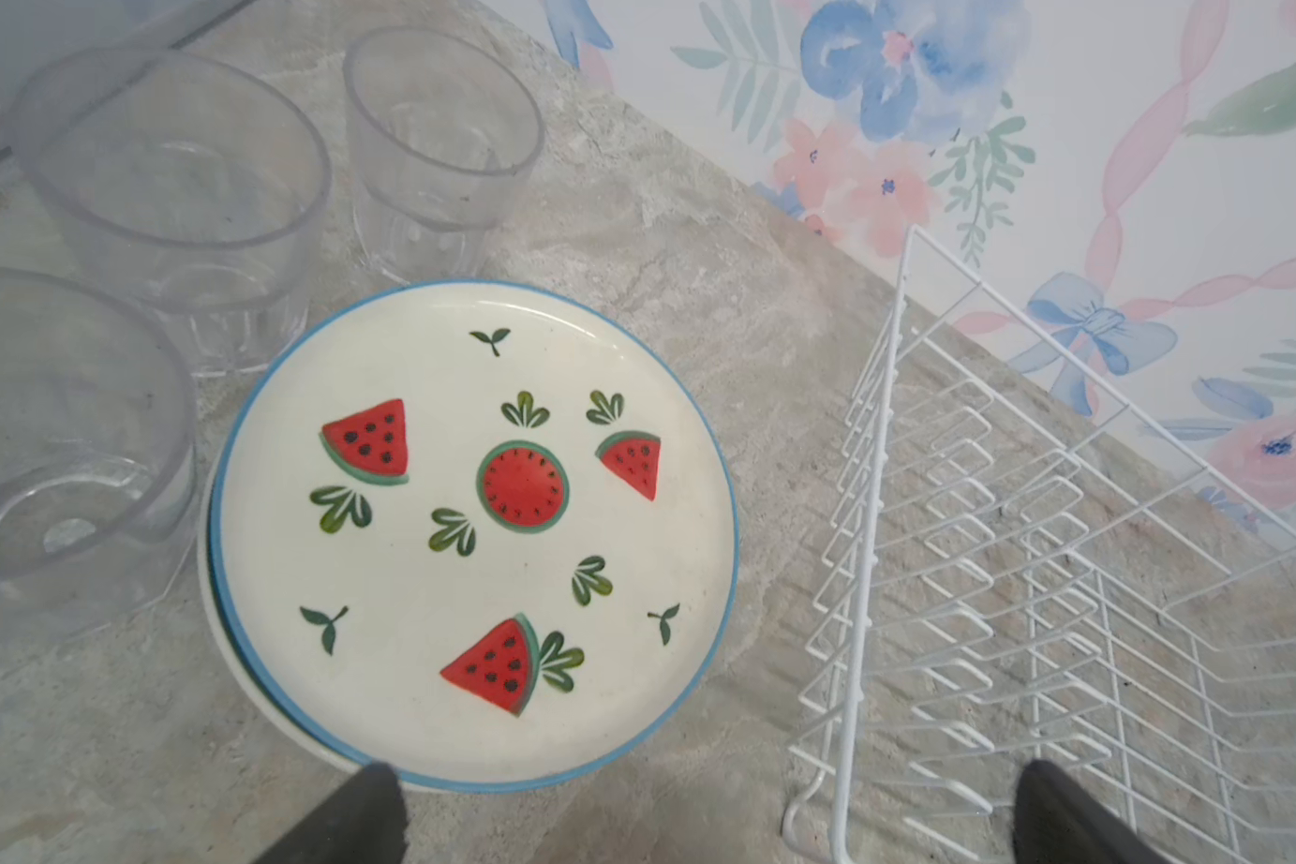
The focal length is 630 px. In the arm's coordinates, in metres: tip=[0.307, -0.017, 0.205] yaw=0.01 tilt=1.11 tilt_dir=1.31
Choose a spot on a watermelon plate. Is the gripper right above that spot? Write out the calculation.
Watermelon plate: at (472, 528)
Where the gripper would land: (458, 848)
Gap right in the image ≈ -0.022 m (measured in the arm's xy plane; from this camera angle, the point appears right of the landing spot)
Gap up in the image ≈ 0.104 m
Image right, in the arm's axes = (cos(yaw), sin(yaw)) = (cos(0.01), sin(0.01)) = (1.000, 0.010)
Image up, in the arm's axes = (-sin(yaw), cos(yaw)) = (-0.010, 1.000)
Move = gap right * image right + gap up * image up = -0.022 * (1.000, 0.010) + 0.104 * (-0.010, 1.000) = (-0.023, 0.104) m
Target = tip + move = (0.307, -0.017) + (-0.023, 0.104) = (0.284, 0.087) m
Distance to move = sqrt((-0.023)^2 + 0.104^2) = 0.107 m
Lined up (within 0.02 m)? 0.107 >= 0.02, so no
